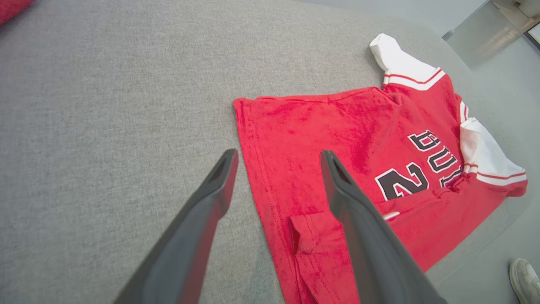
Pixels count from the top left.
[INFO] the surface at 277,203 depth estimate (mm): 184
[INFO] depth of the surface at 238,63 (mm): 241
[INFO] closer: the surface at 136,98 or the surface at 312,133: surface at 136,98
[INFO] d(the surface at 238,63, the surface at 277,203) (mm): 164
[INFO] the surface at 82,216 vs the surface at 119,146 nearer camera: surface at 82,216
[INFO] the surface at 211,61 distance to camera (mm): 231
